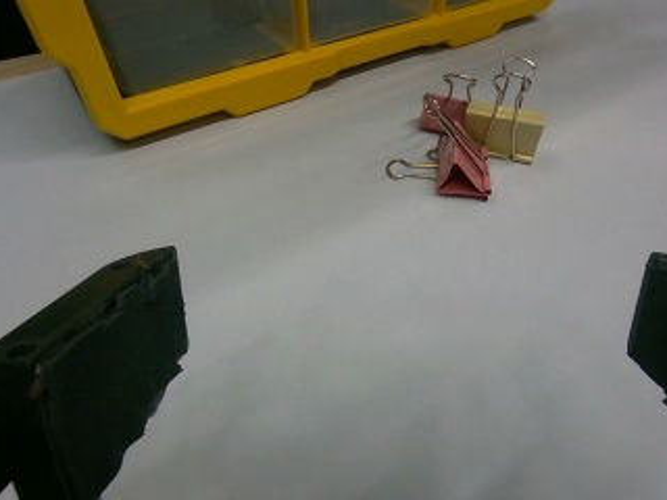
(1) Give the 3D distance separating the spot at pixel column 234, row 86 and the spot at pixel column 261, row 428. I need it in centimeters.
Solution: 20.6 cm
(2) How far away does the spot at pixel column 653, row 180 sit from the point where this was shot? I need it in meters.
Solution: 0.237 m
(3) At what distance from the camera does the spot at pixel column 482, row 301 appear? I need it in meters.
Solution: 0.185 m
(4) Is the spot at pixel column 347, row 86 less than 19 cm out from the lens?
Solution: no
